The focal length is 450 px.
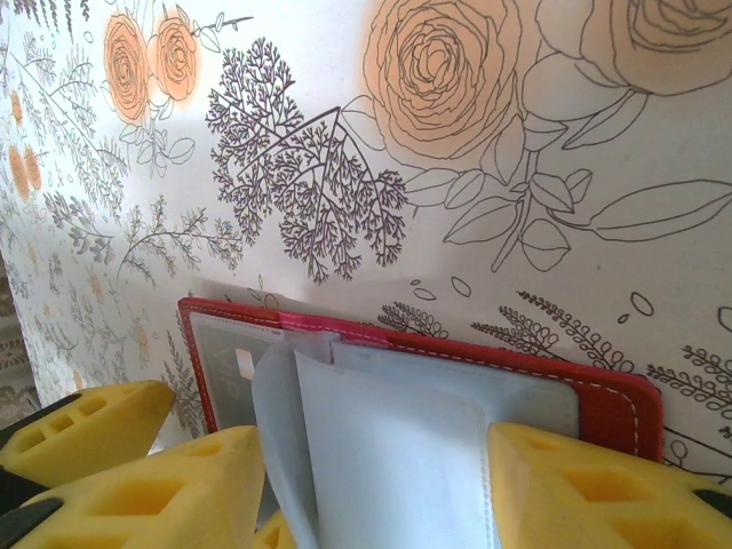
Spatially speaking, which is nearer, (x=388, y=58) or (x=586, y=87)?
(x=586, y=87)

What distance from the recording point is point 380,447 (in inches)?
4.55

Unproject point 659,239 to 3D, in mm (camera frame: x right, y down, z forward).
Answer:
(47, -6, 71)

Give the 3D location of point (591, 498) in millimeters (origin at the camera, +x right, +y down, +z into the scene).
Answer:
(37, 37, 73)

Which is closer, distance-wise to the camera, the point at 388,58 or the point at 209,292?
the point at 388,58

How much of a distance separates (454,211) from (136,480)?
2.98 inches

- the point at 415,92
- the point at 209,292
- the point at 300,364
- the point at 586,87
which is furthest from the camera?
the point at 209,292

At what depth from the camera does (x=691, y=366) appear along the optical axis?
0.237 feet

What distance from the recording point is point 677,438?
0.076m

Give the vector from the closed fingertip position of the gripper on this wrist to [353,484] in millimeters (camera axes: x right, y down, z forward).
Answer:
(-5, 23, 32)

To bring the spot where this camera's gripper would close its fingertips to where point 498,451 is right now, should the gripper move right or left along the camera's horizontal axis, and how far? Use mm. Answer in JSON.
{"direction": "right", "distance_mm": 23}

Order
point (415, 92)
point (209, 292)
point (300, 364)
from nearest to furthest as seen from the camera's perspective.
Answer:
1. point (415, 92)
2. point (300, 364)
3. point (209, 292)

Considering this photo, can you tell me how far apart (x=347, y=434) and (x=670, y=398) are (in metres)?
0.077

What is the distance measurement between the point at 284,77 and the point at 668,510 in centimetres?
12.1

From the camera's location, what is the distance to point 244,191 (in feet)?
0.468

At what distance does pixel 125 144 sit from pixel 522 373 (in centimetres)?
18.8

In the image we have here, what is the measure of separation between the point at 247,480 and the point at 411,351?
0.046 meters

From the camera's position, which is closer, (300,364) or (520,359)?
(520,359)

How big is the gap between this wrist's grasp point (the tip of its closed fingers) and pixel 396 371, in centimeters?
2.0

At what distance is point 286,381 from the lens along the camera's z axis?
0.132m

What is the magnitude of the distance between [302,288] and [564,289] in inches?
3.00

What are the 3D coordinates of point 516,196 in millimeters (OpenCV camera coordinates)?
(28, -15, 85)

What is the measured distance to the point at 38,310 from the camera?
1.273ft

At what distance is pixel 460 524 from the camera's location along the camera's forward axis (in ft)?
0.345

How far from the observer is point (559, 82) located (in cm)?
7.5

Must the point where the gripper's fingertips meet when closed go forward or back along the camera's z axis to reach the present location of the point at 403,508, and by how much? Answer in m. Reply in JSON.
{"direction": "forward", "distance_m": 0.022}

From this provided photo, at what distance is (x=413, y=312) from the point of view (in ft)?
0.355
